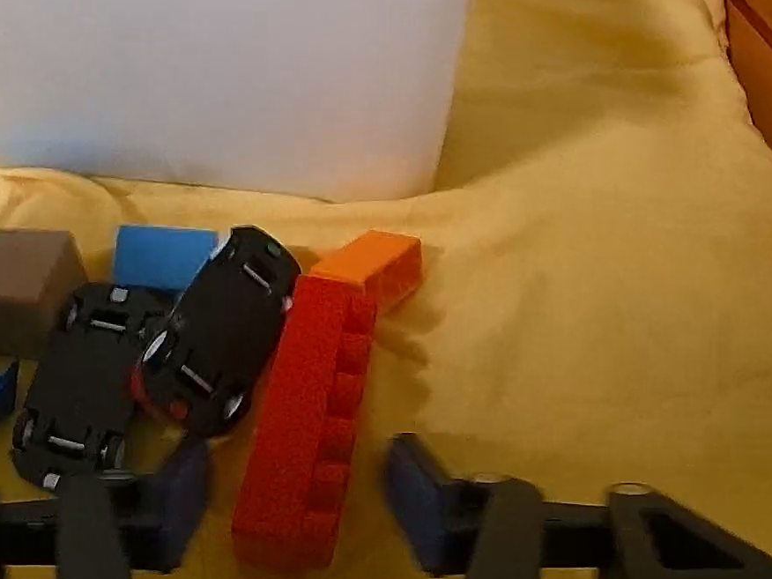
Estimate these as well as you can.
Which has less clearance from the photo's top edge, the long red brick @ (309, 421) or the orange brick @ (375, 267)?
the orange brick

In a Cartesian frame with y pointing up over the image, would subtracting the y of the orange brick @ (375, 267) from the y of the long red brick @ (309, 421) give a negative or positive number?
negative

